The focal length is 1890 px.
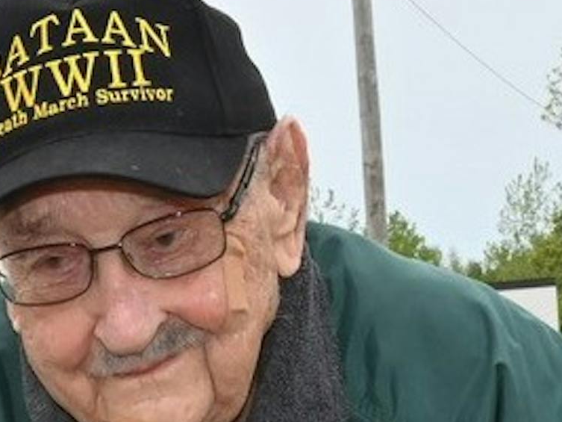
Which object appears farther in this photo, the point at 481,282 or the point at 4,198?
the point at 481,282

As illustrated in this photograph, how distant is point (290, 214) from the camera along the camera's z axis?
2.26 meters

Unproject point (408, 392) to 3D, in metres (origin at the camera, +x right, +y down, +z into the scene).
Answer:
(0.15, 0.22, 2.28)

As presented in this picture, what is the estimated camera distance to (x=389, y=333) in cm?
232

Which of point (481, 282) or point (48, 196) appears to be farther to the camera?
point (481, 282)

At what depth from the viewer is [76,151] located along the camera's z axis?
202 cm

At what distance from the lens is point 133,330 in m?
2.06

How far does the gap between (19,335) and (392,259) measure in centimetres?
50

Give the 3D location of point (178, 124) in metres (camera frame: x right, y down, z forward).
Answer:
(-0.11, -0.10, 2.08)

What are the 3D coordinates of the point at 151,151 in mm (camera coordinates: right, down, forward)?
(-140, -65, 2040)

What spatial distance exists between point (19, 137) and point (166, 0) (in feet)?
0.75

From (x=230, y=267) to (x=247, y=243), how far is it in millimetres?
38

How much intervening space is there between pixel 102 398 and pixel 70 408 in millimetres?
57

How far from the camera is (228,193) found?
215 centimetres

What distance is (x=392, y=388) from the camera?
2.29 meters

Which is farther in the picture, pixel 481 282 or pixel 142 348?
pixel 481 282

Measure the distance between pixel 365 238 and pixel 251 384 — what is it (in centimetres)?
30

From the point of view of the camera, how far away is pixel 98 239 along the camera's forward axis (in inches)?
82.0

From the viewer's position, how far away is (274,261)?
7.27 feet

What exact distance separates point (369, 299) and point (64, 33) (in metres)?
0.55

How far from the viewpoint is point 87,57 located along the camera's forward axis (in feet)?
6.68
